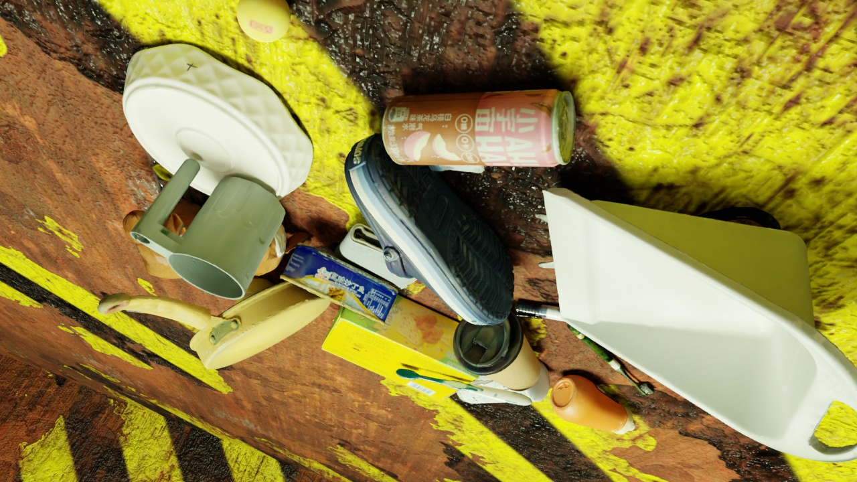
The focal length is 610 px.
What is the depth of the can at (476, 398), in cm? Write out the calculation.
Opposite edges: (458, 397), (548, 376)
Actual size across the view ≈ 13.8 cm
Size in pixels = √((548 - 458)² + (397 - 376)²) = 92 px
Depth = focal length × actual size / size in pixels = 610 × 13.8 / 92 = 91.5 cm
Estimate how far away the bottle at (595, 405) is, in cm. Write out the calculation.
Opposite edges: (557, 381), (624, 433)
Actual size across the view ≈ 12.3 cm
Size in pixels = √((624 - 557)² + (433 - 381)²) = 85 px
Depth = focal length × actual size / size in pixels = 610 × 12.3 / 85 = 88.3 cm
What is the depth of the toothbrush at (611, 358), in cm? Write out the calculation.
Opposite edges: (569, 325), (649, 394)
Actual size across the view ≈ 13.6 cm
Size in pixels = √((649 - 569)² + (394 - 325)²) = 106 px
Depth = focal length × actual size / size in pixels = 610 × 13.6 / 106 = 78.3 cm
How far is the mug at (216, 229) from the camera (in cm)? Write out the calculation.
Opposite edges: (156, 198), (264, 254)
Actual size across the view ≈ 12.6 cm
Size in pixels = √((264 - 156)² + (254 - 198)²) = 122 px
Depth = focal length × actual size / size in pixels = 610 × 12.6 / 122 = 63.0 cm
